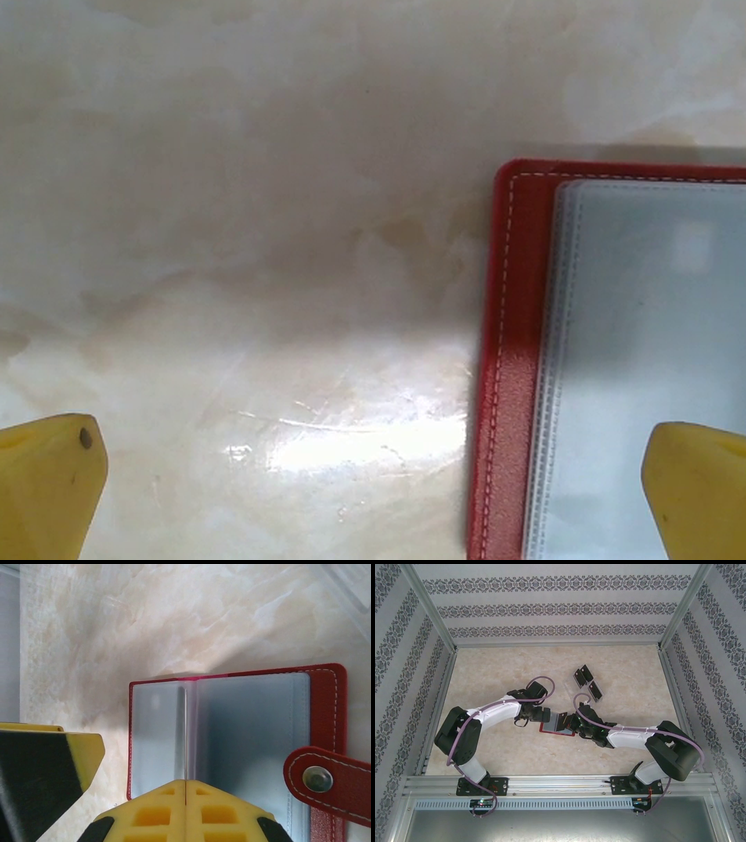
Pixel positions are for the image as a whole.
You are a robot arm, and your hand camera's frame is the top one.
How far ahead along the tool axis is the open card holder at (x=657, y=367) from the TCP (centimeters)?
3.0
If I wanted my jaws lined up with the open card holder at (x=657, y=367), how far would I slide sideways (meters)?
right by 0.064
